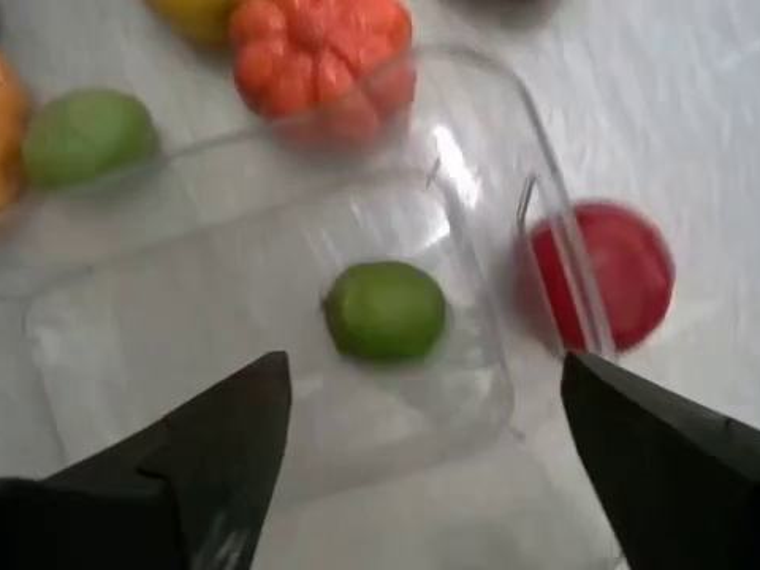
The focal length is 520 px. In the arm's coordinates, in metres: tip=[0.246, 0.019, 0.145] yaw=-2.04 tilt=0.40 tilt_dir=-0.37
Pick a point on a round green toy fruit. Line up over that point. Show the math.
Round green toy fruit: pixel (385, 303)
Spot straight below the gripper: (415, 342)
Error right in the image ≈ -0.013 m
Error up in the image ≈ 0.016 m
Image right, in the arm's axes = (cos(yaw), sin(yaw)) = (cos(-2.04), sin(-2.04)) = (-0.452, -0.892)
Image up, in the arm's axes = (-sin(yaw), cos(yaw)) = (0.892, -0.452)
Move = error right · image right + error up · image up = -0.013 · (-0.452, -0.892) + 0.016 · (0.892, -0.452) = (0.020, 0.004) m
New position = tip + move = (0.246, 0.019) + (0.020, 0.004) = (0.266, 0.023) m
Length of the move = √(0.020² + 0.004²) = 0.02040 m
Lined up to begin with (within 0.02 m)? 0.02040 ≥ 0.02, so no
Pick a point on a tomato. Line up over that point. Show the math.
Tomato: pixel (624, 244)
Spot straight below the gripper: (415, 342)
Error right in the image ≈ 0.082 m
Error up in the image ≈ 0.039 m
Image right, in the arm's axes = (cos(yaw), sin(yaw)) = (cos(-2.04), sin(-2.04)) = (-0.452, -0.892)
Image up, in the arm's axes = (-sin(yaw), cos(yaw)) = (0.892, -0.452)
Move = error right · image right + error up · image up = 0.082 · (-0.452, -0.892) + 0.039 · (0.892, -0.452) = (-0.002, -0.091) m
New position = tip + move = (0.246, 0.019) + (-0.002, -0.091) = (0.244, -0.072) m
Length of the move = √((-0.002)² + (-0.091)²) = 0.091 m
Lined up to begin with (within 0.02 m)? 0.091 ≥ 0.02, so no
